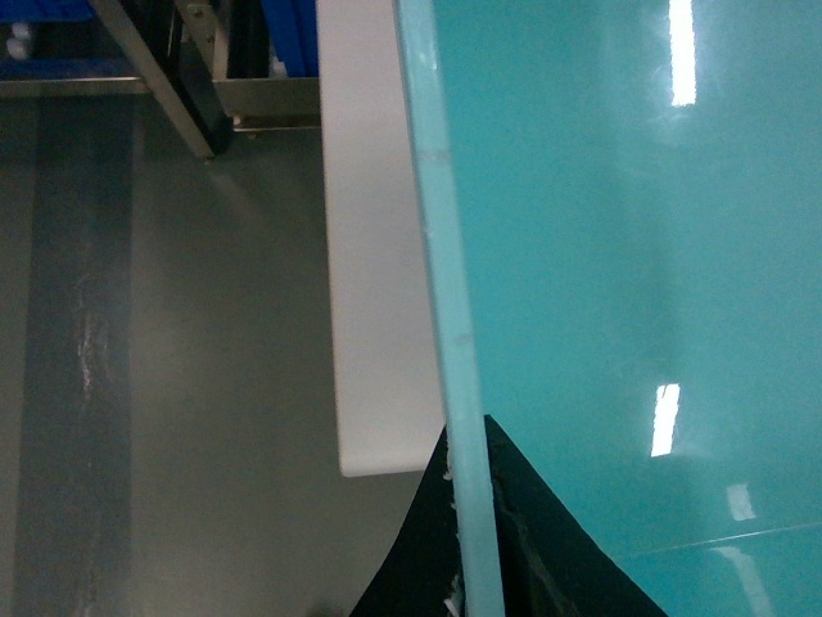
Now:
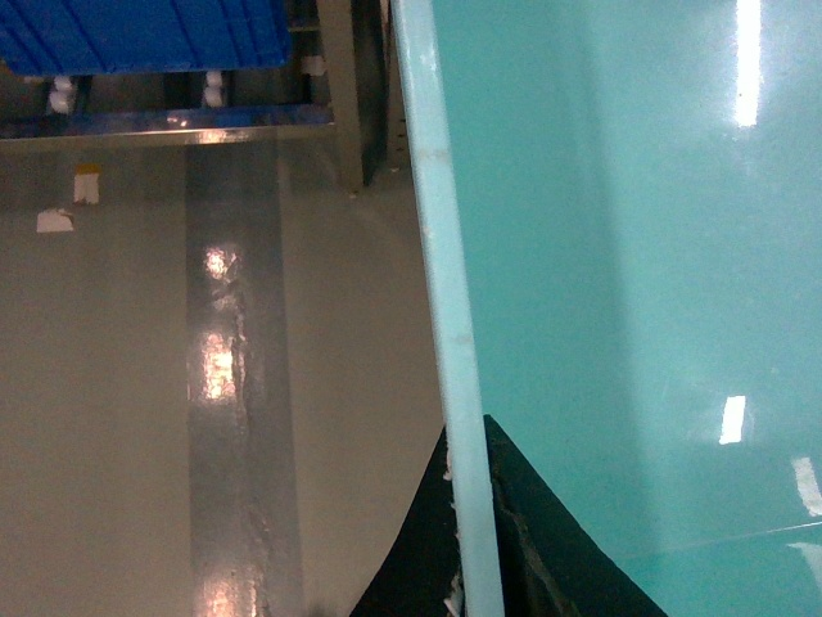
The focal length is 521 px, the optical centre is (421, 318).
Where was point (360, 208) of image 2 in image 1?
[210, 179]
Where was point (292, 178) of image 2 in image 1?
[142, 146]
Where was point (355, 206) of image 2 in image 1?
[204, 176]
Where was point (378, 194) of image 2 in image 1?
[234, 162]
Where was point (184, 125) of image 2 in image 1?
out of view
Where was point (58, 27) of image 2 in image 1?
out of view
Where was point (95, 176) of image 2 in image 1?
out of view
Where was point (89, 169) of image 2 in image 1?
out of view
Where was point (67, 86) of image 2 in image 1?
out of view
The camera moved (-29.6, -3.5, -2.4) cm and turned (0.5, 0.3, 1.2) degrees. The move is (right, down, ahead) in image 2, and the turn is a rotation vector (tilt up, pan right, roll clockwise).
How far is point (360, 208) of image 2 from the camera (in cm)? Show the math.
Same point in image 1: (210, 179)
Lens distortion: small
Without the rotation = (210, 179) rotated by (-0.5, -0.3, -1.2) degrees = (204, 188)
Parallax in x = 204 - 360 = -156 px
Pixels from centre = 204 - 421 = -217 px
Depth = (focal length * move right - pixels from centre * move ahead) / parallax = (521 * (-29.6) - (-217) * (-2.4)) / (-156) = (-15421.6 - 520.8) / (-156) = -15942.4 / (-156) = 102.2 cm
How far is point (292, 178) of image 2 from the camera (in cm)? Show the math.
Same point in image 1: (142, 146)
Lens distortion: small
Without the rotation = (142, 146) rotated by (-0.5, -0.3, -1.2) degrees = (136, 156)
Parallax in x = 136 - 292 = -156 px
Pixels from centre = 136 - 421 = -285 px
Depth = (focal length * move right - pixels from centre * move ahead) / parallax = (521 * (-29.6) - (-285) * (-2.4)) / (-156) = (-15421.6 - 684) / (-156) = -16105.6 / (-156) = 103.2 cm
